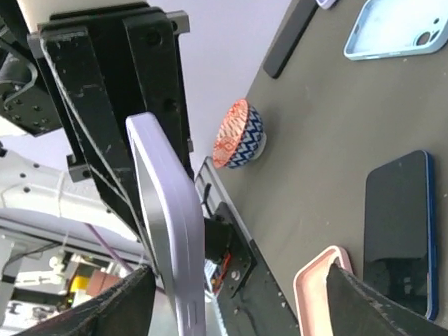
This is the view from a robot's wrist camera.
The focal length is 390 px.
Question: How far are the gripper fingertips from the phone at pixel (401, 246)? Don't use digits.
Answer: Nine inches

